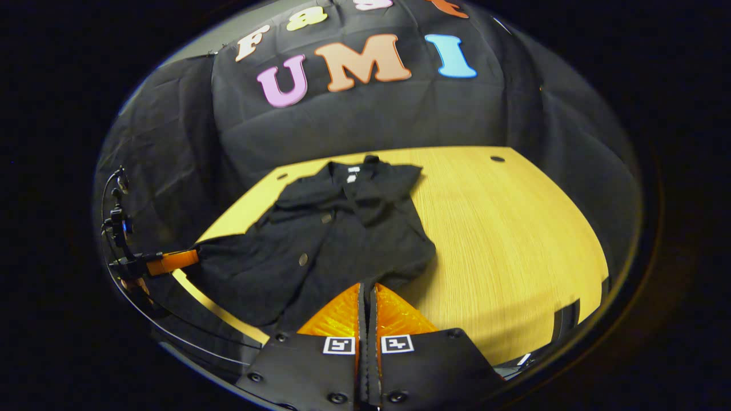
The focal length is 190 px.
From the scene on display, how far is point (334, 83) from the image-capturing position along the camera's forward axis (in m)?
0.589

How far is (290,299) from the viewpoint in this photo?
0.819ft

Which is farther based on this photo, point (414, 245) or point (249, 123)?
point (249, 123)

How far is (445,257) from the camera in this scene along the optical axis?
0.269 m

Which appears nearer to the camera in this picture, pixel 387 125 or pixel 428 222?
pixel 428 222

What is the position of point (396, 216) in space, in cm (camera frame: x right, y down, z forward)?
(6.8, -1.7, 36.4)

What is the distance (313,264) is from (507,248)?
1.088ft

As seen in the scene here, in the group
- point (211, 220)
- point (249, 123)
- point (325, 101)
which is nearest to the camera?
point (325, 101)

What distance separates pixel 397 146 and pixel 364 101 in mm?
267

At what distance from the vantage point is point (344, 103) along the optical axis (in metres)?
0.654

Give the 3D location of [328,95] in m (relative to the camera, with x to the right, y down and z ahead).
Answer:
(-0.144, -0.635, 0.634)

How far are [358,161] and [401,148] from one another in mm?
207

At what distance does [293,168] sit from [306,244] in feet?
2.154

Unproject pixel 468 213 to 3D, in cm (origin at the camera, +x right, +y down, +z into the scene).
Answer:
(21.8, -2.4, 34.1)

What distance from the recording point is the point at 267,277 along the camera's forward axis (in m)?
0.282

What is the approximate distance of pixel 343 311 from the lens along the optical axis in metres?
0.104

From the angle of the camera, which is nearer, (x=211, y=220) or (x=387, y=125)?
(x=387, y=125)

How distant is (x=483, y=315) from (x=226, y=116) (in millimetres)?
1432

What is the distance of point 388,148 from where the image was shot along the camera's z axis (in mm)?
763

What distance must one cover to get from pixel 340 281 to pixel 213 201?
1188 mm

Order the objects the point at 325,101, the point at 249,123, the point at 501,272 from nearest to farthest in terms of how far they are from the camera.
the point at 501,272, the point at 325,101, the point at 249,123

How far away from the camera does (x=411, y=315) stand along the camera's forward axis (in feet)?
0.317

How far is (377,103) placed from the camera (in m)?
0.629
